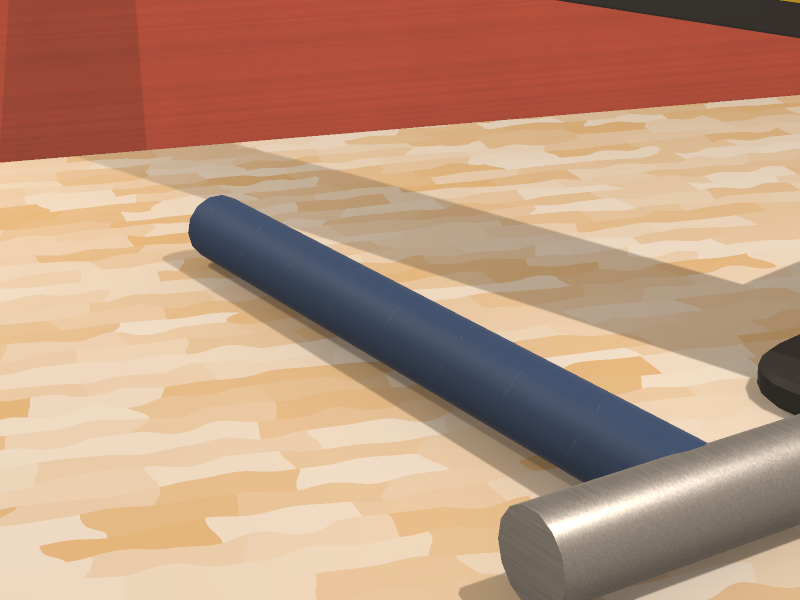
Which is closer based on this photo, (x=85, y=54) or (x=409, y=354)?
(x=409, y=354)

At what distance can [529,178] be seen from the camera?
0.748 meters

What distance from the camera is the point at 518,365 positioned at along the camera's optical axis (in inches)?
18.96

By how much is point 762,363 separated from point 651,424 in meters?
0.092

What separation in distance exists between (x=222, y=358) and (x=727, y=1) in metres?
0.210

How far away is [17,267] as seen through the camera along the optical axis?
0.650m

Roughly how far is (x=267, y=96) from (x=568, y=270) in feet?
0.954

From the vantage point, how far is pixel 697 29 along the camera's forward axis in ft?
3.019

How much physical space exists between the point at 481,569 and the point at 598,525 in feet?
0.133

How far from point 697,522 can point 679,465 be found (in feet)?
0.050

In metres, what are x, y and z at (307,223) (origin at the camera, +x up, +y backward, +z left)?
(0.031, -0.694, 0.038)

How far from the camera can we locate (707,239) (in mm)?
663

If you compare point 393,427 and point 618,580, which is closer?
point 618,580

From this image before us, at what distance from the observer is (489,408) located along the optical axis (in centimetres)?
48.4

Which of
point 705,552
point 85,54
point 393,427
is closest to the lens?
point 705,552

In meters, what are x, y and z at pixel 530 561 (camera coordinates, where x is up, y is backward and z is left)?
(-0.062, -0.400, -0.031)

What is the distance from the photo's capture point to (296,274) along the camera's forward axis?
22.66 inches

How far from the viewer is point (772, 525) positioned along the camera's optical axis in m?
0.424

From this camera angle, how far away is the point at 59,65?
2.767 ft

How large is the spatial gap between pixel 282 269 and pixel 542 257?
0.114 metres

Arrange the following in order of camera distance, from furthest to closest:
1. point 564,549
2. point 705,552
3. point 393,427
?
point 393,427 > point 705,552 > point 564,549

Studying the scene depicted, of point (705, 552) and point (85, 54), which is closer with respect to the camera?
point (705, 552)

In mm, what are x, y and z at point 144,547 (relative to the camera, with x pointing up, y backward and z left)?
(-64, -438, 66)
